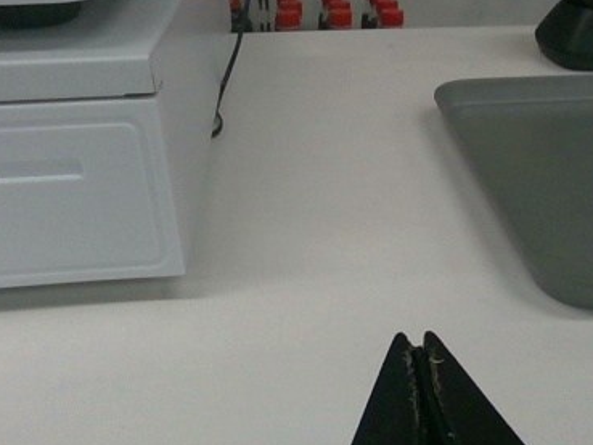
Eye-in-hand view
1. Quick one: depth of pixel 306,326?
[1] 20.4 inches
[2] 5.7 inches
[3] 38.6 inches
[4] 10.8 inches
4
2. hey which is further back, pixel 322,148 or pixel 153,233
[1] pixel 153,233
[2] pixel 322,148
2
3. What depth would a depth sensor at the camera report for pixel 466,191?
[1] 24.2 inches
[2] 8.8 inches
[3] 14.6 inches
3
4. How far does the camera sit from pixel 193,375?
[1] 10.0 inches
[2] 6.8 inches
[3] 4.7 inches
1
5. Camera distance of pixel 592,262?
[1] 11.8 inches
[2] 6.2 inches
1
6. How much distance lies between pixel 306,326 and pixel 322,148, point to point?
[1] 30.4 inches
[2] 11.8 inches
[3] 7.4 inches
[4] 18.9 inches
3
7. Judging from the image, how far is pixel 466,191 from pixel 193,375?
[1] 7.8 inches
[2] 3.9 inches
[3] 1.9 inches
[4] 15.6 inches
1
